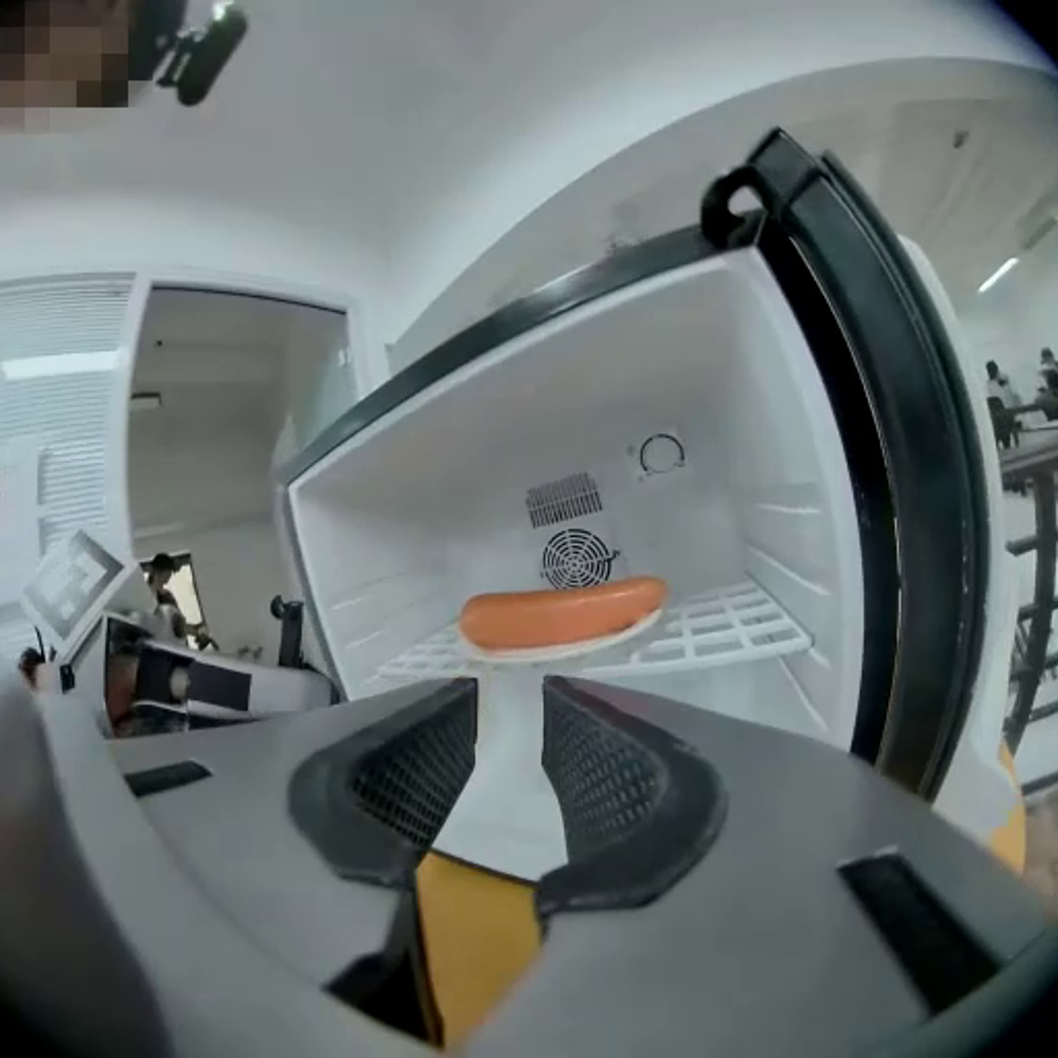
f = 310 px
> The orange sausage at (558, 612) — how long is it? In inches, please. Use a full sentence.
The actual length of the orange sausage at (558, 612) is close to 6.3 in.
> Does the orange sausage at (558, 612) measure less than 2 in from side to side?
yes
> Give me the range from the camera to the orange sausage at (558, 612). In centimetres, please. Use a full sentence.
In this image, the depth of the orange sausage at (558, 612) is roughly 22.2 cm.
